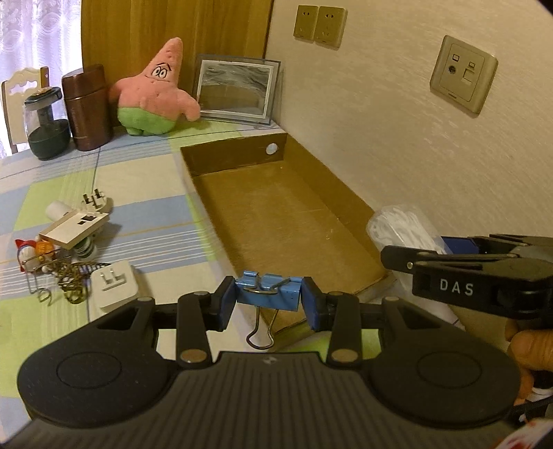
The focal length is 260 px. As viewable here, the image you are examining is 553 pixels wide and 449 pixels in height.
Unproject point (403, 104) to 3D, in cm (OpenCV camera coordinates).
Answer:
(20.7, -17.7, 32.7)

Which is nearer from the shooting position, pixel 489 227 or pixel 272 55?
pixel 489 227

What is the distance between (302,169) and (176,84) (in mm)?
380

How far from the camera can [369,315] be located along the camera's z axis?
0.298ft

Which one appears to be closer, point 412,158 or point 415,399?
point 415,399

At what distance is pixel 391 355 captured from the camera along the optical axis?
56 mm

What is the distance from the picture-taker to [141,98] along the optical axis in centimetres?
47.6

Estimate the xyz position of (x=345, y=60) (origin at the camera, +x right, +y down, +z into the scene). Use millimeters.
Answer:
(145, -300, 404)

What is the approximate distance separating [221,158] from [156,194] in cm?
13.5

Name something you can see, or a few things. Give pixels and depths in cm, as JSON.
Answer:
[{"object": "checked table", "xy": [166, 221], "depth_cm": 37.5}, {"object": "blue binder clip", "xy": [266, 290], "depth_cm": 13.4}, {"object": "white plug adapter", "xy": [114, 283], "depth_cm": 25.1}]

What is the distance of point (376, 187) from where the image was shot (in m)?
0.424

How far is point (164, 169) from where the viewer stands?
1.538ft

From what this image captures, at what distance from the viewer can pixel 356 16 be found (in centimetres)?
33.8

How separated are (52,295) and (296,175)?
1.534ft

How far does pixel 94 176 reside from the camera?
0.432 meters

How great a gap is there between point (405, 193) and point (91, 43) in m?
0.761

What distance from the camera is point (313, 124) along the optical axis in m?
0.549
